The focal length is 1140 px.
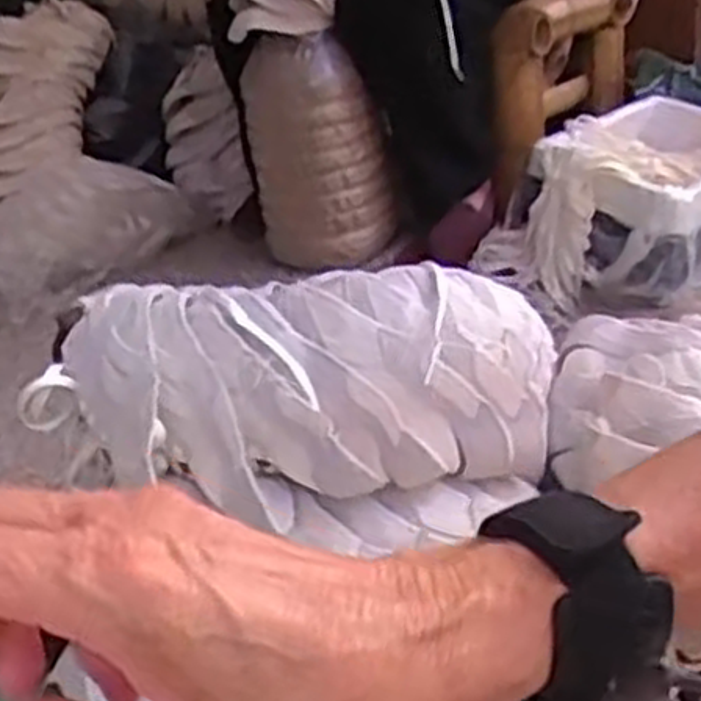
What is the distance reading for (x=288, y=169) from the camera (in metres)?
1.608

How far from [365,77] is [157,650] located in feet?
4.625

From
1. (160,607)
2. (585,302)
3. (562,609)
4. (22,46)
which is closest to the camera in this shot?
(160,607)

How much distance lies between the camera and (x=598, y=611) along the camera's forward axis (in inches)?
11.47

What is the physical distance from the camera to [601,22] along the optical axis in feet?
5.986

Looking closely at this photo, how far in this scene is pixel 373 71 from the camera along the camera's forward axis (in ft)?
5.219

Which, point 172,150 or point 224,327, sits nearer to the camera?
point 224,327

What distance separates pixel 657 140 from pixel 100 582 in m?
1.558

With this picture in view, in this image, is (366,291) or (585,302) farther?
(585,302)

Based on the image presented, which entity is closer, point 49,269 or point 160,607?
point 160,607

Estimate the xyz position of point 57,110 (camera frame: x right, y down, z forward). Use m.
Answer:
(-0.428, -0.349, 1.701)

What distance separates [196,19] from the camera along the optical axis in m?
2.139

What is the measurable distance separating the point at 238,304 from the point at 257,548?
52.6cm

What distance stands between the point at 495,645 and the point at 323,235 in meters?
1.403

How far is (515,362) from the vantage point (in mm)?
849

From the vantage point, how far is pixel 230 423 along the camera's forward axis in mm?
751

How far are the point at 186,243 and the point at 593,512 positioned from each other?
149.0cm

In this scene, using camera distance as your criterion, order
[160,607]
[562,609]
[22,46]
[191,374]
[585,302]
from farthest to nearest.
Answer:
1. [22,46]
2. [585,302]
3. [191,374]
4. [562,609]
5. [160,607]

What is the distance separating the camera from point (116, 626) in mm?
261

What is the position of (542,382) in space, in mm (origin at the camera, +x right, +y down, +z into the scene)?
(149, 25, 879)

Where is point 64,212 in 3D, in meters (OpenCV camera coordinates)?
(-0.407, -0.197, 1.654)

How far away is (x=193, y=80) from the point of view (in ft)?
6.260
